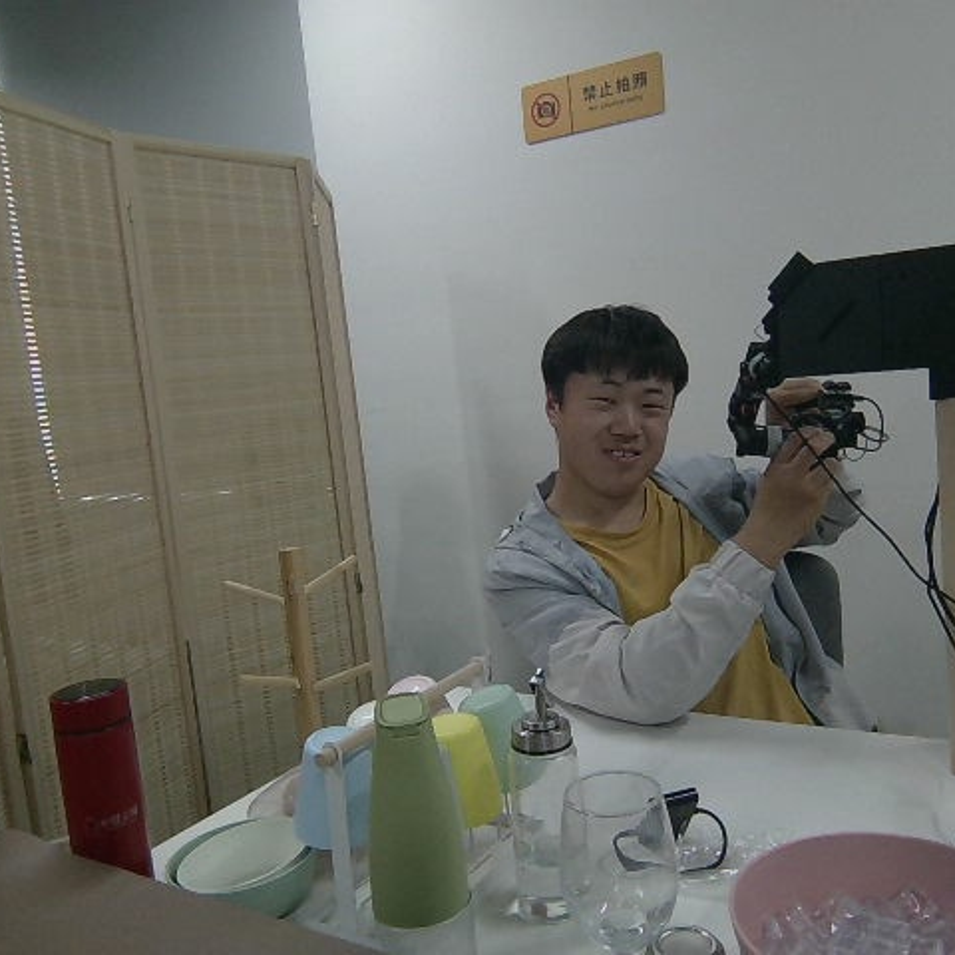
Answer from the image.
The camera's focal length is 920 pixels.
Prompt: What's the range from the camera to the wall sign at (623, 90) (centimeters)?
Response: 236.0 centimeters

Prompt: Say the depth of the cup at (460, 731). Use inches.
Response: 31.7 inches

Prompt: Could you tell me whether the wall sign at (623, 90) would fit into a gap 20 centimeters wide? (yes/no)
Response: yes

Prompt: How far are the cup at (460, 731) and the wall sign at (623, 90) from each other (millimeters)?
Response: 2000 millimeters

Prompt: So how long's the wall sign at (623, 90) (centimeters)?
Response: 38.7 centimeters

